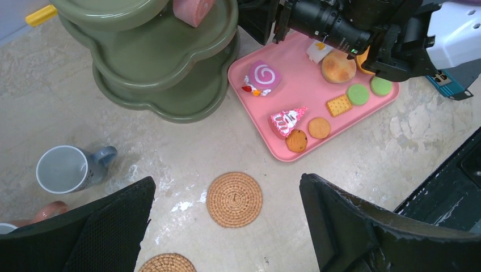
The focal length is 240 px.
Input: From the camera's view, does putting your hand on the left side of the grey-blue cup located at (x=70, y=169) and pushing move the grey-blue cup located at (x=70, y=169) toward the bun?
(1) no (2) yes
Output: 2
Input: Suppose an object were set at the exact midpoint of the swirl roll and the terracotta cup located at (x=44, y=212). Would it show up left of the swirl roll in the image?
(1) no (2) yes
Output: 2
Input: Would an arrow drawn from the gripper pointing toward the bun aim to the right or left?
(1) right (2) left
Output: 1
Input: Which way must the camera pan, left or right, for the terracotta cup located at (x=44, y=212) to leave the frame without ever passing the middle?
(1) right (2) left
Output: 1
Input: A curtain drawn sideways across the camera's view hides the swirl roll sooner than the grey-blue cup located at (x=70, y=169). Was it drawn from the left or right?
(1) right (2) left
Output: 1
